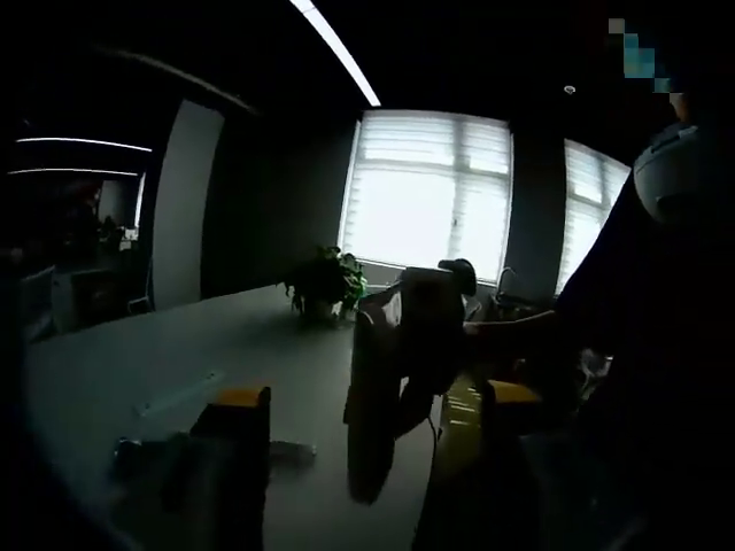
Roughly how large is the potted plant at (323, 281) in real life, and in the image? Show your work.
Actual span ≈ 31.8 cm
Endpoints: (307, 262), (350, 312)
Span in the image = √((350 - 307)² + (312 - 262)²) = 66 px
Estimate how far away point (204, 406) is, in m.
0.397
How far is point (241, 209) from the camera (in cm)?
271.9
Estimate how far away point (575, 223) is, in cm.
187.7
